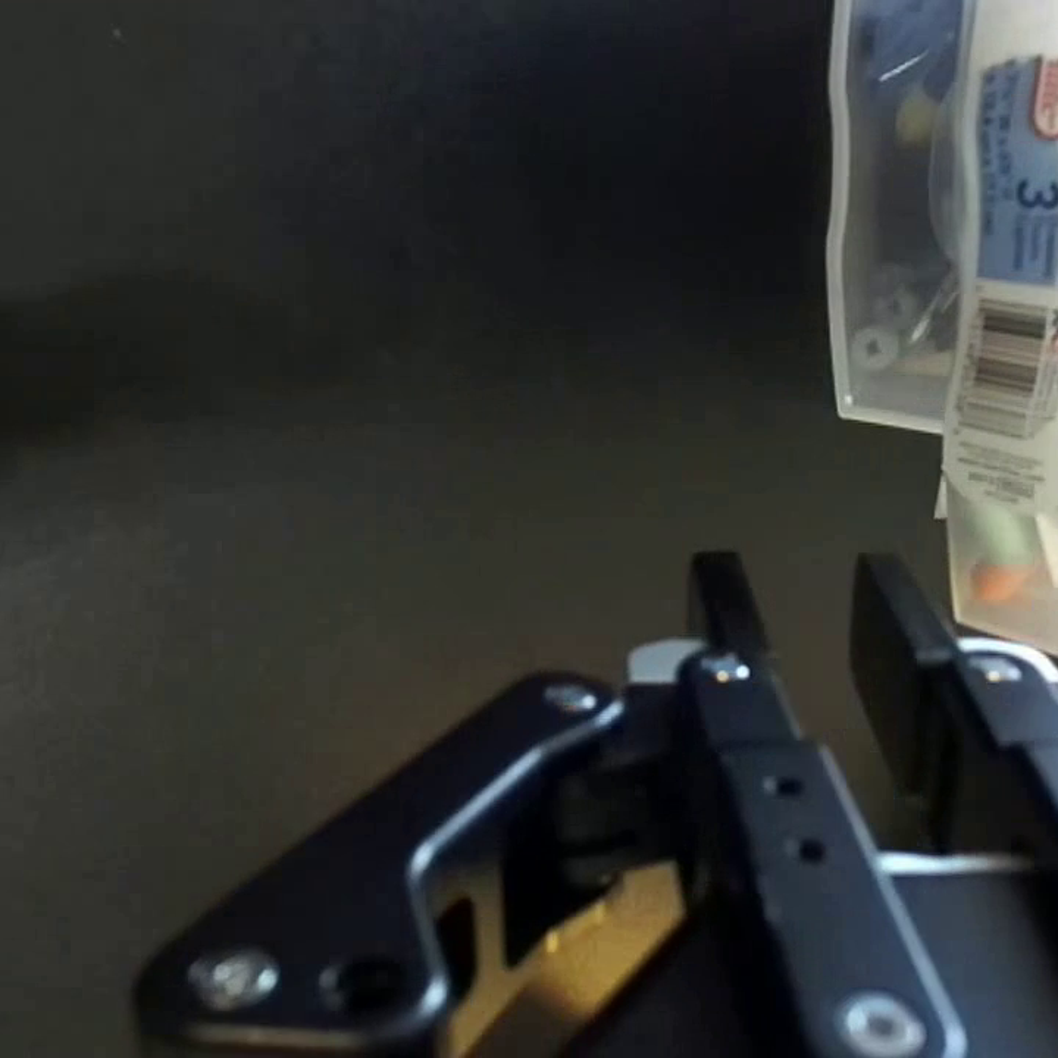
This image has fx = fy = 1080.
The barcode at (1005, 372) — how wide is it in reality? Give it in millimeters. Around 14 millimeters.
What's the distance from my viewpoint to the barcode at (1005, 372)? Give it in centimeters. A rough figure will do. Around 20 centimeters.
